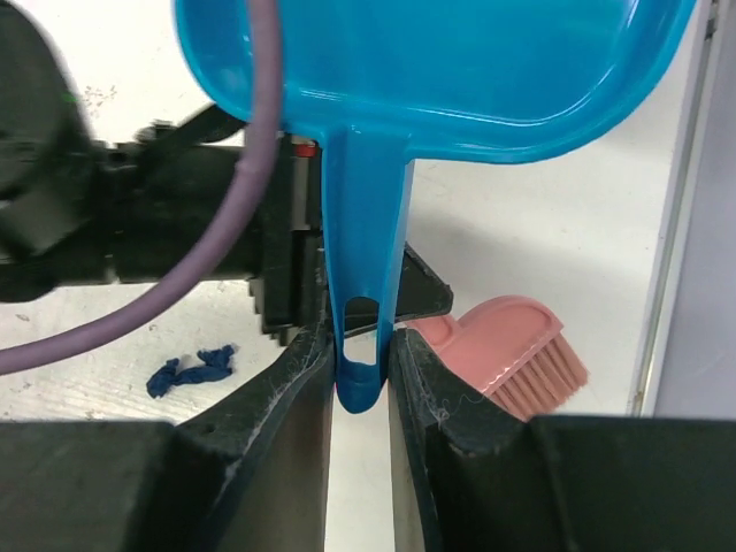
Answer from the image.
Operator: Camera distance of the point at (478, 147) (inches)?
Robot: 4.5 inches
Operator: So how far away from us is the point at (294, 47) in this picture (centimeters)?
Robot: 11.7 centimeters
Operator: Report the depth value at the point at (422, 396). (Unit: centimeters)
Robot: 8.7 centimeters
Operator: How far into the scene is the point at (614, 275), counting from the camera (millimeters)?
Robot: 442 millimeters
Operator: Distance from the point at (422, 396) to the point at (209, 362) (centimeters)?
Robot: 34.6 centimeters
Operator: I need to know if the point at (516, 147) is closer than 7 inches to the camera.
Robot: yes
